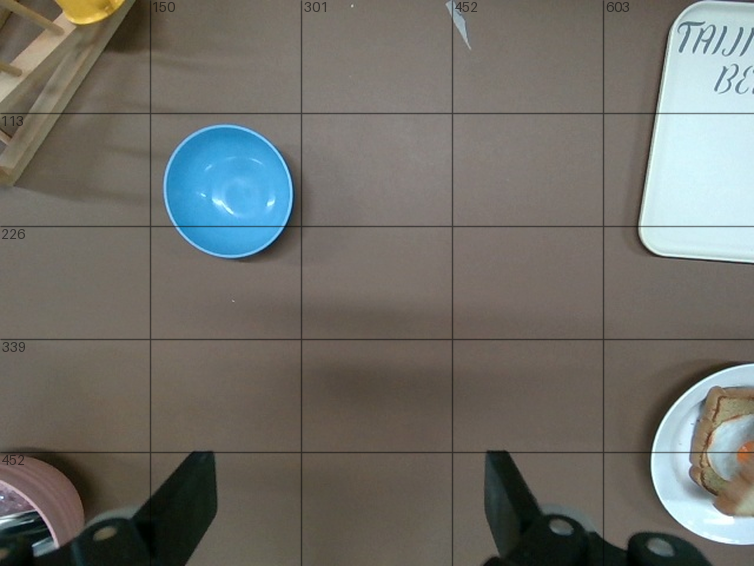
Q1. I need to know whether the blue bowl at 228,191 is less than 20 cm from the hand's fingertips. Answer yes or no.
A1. no

